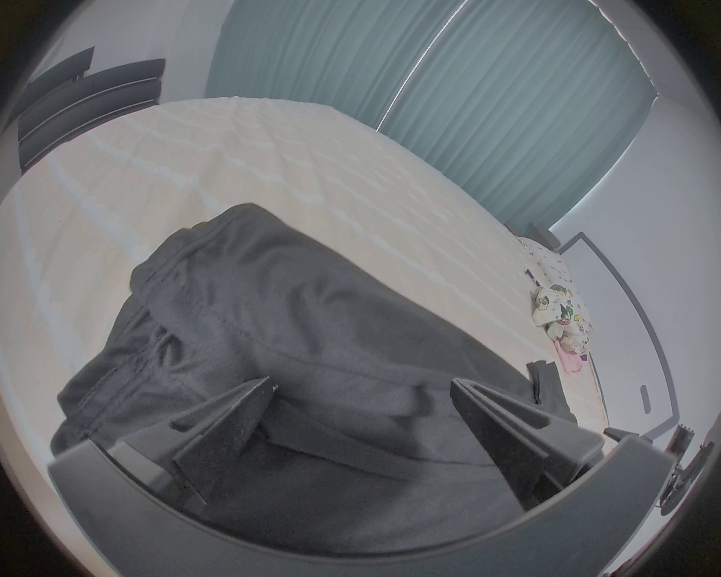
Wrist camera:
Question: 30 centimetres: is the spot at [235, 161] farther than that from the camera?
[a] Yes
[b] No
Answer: b

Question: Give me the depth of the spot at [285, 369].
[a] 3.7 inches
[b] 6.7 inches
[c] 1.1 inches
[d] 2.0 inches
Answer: a

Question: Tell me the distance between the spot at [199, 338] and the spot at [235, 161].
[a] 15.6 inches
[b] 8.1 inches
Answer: b

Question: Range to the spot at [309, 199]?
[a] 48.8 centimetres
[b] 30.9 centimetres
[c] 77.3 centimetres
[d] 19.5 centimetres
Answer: d

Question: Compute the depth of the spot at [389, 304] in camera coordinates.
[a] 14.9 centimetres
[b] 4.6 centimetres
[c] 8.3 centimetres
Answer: a

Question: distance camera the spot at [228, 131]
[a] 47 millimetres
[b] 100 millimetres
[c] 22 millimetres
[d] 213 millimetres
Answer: d

